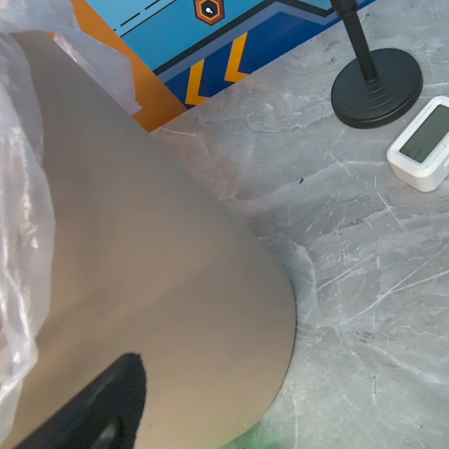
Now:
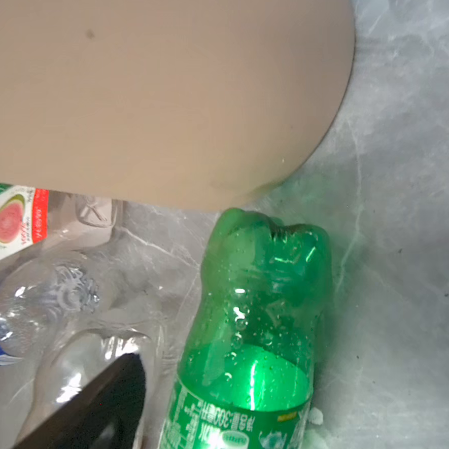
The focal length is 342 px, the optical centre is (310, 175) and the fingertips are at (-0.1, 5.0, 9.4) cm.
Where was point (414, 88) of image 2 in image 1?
[330, 368]
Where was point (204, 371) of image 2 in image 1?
out of view
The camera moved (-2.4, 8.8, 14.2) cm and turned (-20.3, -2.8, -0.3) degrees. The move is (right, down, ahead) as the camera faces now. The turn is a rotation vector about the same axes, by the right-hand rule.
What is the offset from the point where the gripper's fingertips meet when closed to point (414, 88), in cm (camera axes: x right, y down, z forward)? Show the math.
Same point in image 1: (330, 368)
Lens distortion: small, but non-square pixels can throw off triangulation
Depth ≈ 18.6 cm
Right of the camera ≈ 5.6 cm
Down from the camera ≈ -4.4 cm
Offset = (right, down, depth) - fingertips = (5.6, -4.4, 18.6) - (-0.1, 5.0, 9.4) = (5.7, -9.4, 9.2) cm
Between the fingers? no
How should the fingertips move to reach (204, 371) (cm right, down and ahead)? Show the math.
Same point in image 1: out of view, so can't triangulate
Depth ≈ 13.3 cm
Right of the camera ≈ -4.1 cm
Down from the camera ≈ 7.1 cm
Offset = (right, down, depth) - fingertips = (-4.1, 7.1, 13.3) - (-0.1, 5.0, 9.4) = (-4.0, 2.1, 3.9) cm
Between the fingers? no
